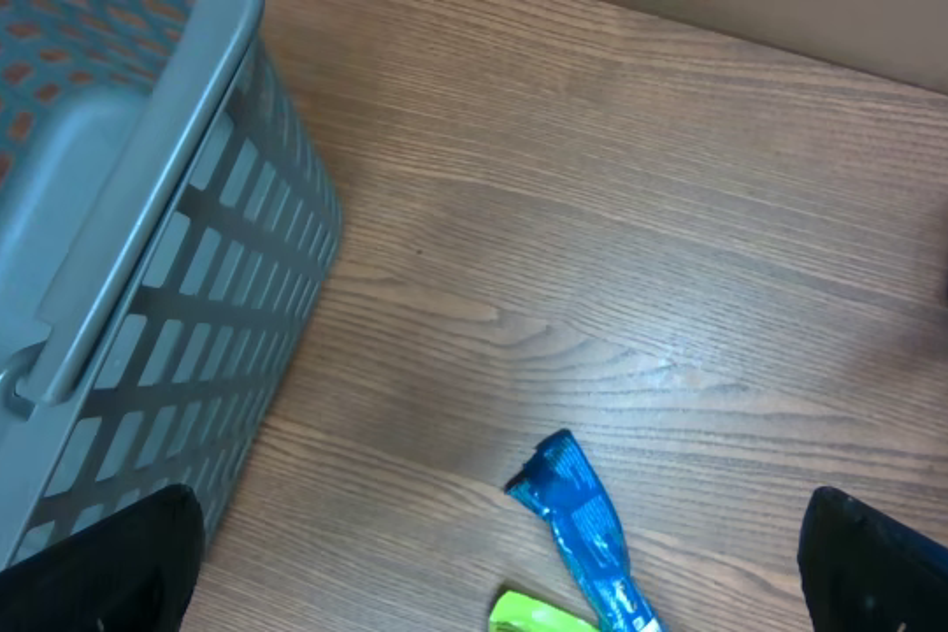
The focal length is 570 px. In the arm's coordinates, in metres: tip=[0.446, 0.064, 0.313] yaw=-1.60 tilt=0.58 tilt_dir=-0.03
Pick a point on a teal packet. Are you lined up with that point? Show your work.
Teal packet: pixel (557, 488)
Where the gripper would land: (489, 416)
Offset right in the picture ≈ 0.045 m
Offset up in the picture ≈ -0.046 m
Picture right, in the arm's axes = (cos(yaw), sin(yaw)) = (cos(-1.60), sin(-1.60)) = (-0.029, -1.000)
Picture up, in the arm's axes = (-sin(yaw), cos(yaw)) = (1.000, -0.029)
Move = offset right × picture right + offset up × picture up = 0.045 × (-0.029, -1.000) + (-0.046) × (1.000, -0.029) = (-0.047, -0.044) m
Goal = tip + move = (0.446, 0.064) + (-0.047, -0.044) = (0.399, 0.020) m
Length of the move = √((-0.047)² + (-0.044)²) = 0.064 m
Lined up (within 0.02 m)? 0.064 ≥ 0.02, so no
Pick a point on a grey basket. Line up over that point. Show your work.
Grey basket: pixel (136, 213)
Where the gripper would land: (489, 416)
Offset right in the picture ≈ -0.095 m
Offset up in the picture ≈ 0.066 m
Picture right, in the arm's axes = (cos(yaw), sin(yaw)) = (cos(-1.60), sin(-1.60)) = (-0.029, -1.000)
Picture up, in the arm's axes = (-sin(yaw), cos(yaw)) = (1.000, -0.029)
Move = offset right × picture right + offset up × picture up = -0.095 × (-0.029, -1.000) + 0.066 × (1.000, -0.029) = (0.069, 0.093) m
Goal = tip + move = (0.446, 0.064) + (0.069, 0.093) = (0.515, 0.157) m
Length of the move = √(0.069² + 0.093²) = 0.116 m
Lined up to begin with (within 0.02 m)? 0.116 ≥ 0.02, so no
